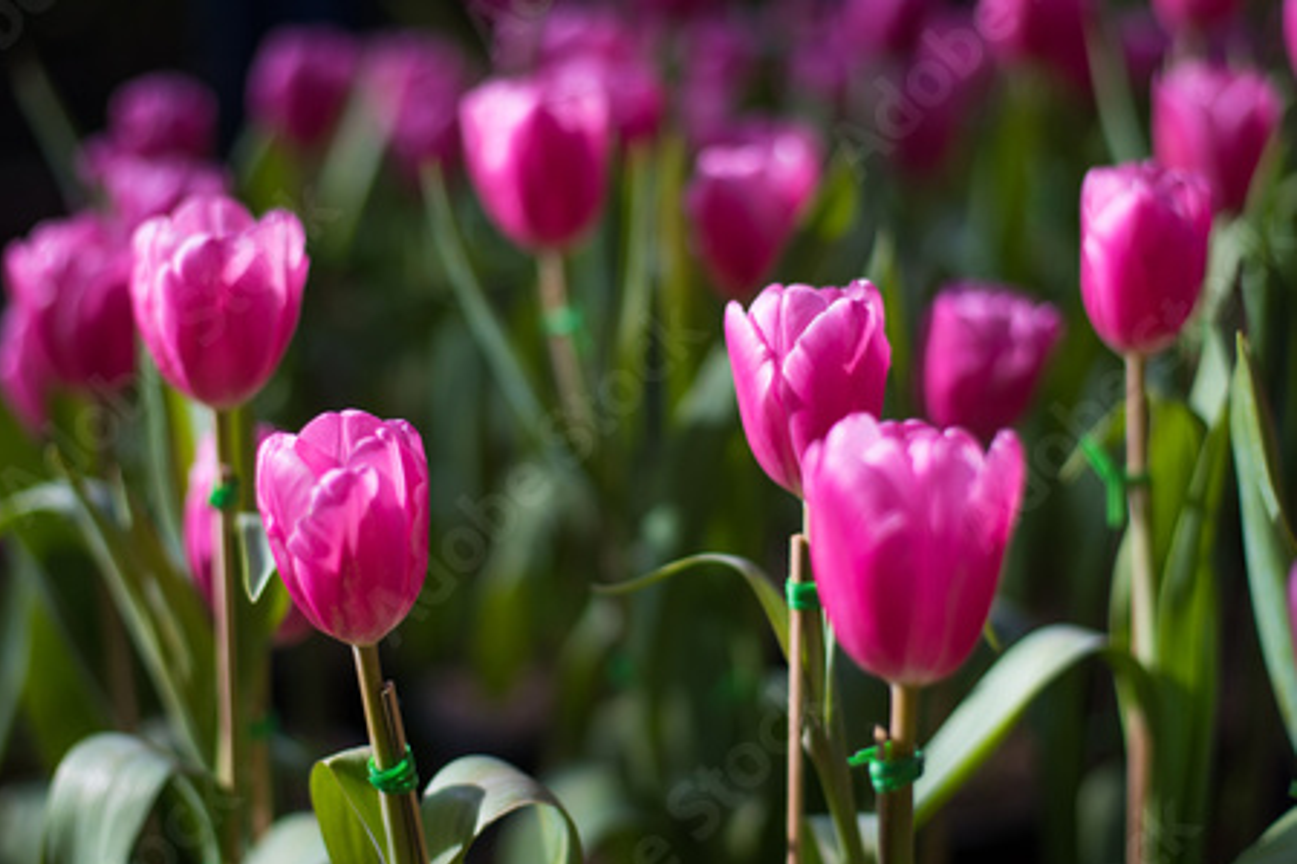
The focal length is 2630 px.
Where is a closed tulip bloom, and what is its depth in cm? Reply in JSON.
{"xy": [911, 541], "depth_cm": 53.6}
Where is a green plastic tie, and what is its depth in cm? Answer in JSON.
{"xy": [1110, 481], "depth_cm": 69.2}
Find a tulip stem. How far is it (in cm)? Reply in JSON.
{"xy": [899, 798], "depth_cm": 58.7}
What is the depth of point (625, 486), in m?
0.917
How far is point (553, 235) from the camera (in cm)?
87.5
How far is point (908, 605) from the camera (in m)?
0.541
